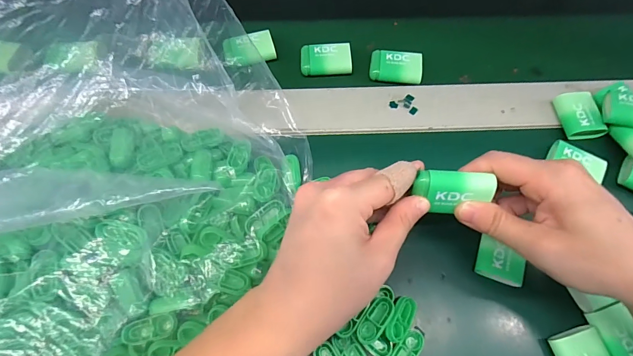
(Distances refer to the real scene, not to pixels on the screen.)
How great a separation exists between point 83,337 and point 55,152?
0.431ft

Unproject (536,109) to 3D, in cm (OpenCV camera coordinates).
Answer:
(21.1, -6.5, 31.6)

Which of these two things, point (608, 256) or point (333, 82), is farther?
point (333, 82)

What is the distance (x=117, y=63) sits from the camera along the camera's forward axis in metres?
0.266

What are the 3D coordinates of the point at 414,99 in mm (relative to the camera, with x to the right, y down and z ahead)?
(96, -77, 328)

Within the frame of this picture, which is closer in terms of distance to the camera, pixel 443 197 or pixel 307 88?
pixel 443 197

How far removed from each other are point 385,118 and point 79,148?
0.846ft

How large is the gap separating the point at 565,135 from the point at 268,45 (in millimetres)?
298

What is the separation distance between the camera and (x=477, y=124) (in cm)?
31.6

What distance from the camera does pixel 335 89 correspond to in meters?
0.338

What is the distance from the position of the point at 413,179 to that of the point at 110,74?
23.2cm

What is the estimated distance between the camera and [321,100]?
0.332 metres

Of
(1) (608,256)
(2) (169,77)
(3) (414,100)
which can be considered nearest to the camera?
(1) (608,256)

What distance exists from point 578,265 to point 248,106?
25.9 cm

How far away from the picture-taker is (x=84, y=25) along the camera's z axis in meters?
0.252

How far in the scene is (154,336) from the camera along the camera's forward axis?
241 mm

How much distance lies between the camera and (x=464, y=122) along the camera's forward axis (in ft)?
1.042

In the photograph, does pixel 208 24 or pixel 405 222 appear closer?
pixel 405 222

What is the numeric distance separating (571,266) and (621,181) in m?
0.164

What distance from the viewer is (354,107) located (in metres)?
0.330

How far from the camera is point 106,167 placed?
279mm

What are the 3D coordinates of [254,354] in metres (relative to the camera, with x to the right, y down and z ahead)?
(-0.031, 0.090, 0.181)

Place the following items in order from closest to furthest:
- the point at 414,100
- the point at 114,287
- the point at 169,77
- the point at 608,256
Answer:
the point at 608,256 → the point at 114,287 → the point at 169,77 → the point at 414,100
